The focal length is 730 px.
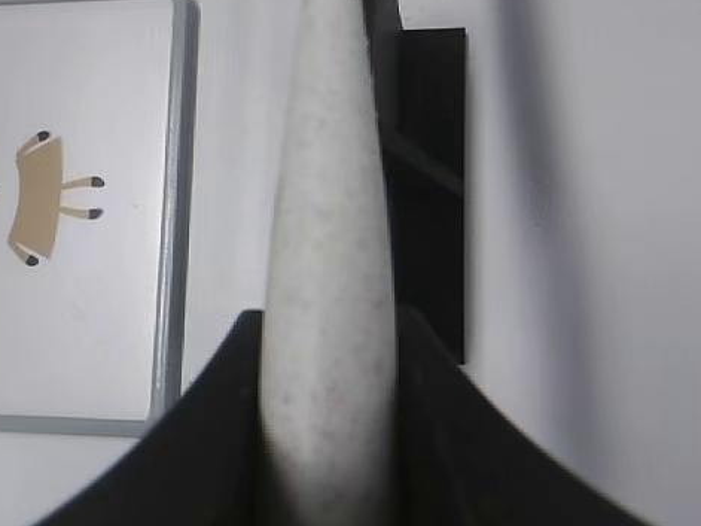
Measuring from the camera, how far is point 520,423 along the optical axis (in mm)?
326

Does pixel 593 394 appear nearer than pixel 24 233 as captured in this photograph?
Yes

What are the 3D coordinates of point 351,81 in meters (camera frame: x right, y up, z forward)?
(0.000, 0.030, 0.118)

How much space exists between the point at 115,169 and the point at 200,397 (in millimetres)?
287

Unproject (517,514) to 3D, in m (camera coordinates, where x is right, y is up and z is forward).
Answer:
(0.015, -0.022, 0.068)

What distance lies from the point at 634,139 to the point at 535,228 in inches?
2.32

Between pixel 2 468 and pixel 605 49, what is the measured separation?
343 millimetres

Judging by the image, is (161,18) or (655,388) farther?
(161,18)

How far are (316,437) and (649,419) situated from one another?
268 millimetres

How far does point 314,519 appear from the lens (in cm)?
8.5

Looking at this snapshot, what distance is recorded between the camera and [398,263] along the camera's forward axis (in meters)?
0.33

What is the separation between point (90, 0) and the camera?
36.1cm

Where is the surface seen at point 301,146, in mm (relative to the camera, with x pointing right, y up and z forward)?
(-7, 18, 109)

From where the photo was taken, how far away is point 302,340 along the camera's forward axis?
0.09 m

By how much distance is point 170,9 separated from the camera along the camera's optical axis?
13.94 inches

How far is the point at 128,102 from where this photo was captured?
1.163ft

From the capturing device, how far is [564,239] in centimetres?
32.8

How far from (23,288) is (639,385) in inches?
11.30

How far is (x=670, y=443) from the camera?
0.32m

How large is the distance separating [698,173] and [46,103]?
1.013 feet

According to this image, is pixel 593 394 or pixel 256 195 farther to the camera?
pixel 256 195
